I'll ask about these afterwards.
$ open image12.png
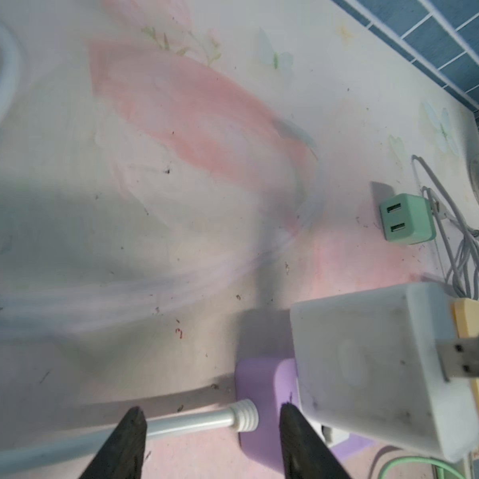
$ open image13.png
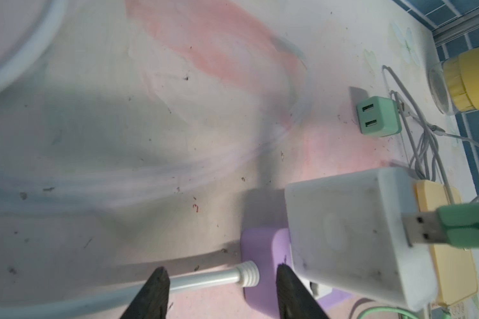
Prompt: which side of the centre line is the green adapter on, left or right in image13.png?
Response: right

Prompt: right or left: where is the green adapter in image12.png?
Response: right

